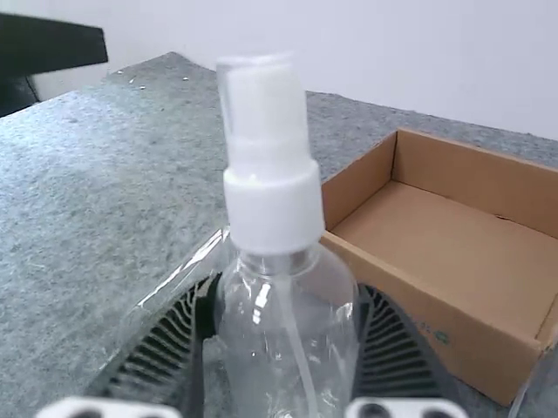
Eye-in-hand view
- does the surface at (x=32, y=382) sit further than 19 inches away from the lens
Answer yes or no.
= no
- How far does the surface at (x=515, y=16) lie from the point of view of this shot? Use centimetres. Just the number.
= 42.7
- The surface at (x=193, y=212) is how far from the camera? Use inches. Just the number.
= 15.8
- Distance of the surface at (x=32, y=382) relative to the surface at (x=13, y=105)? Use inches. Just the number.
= 53.0
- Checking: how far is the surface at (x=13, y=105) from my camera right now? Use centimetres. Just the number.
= 129.4
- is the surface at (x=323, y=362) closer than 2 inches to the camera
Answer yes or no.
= no
